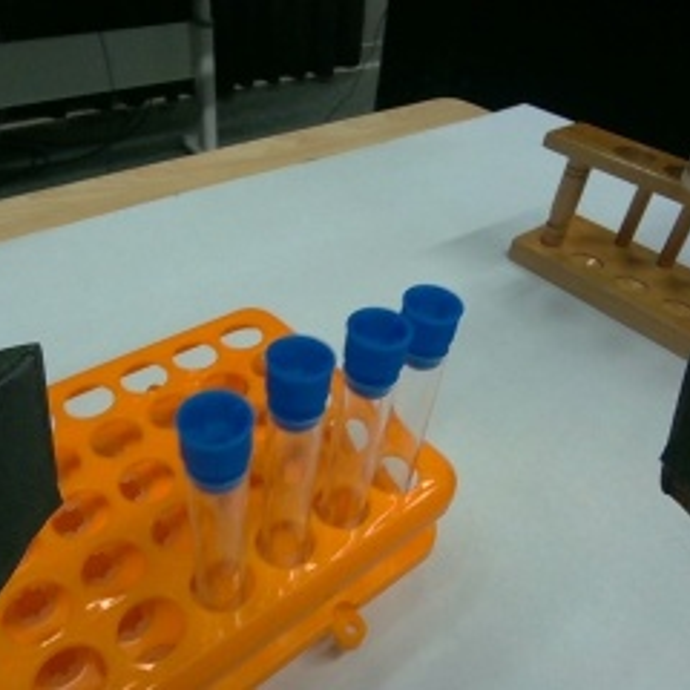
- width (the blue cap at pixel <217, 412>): 1.4 cm
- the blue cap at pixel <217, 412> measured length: 2.0 cm
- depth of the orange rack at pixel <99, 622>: 16.6 cm
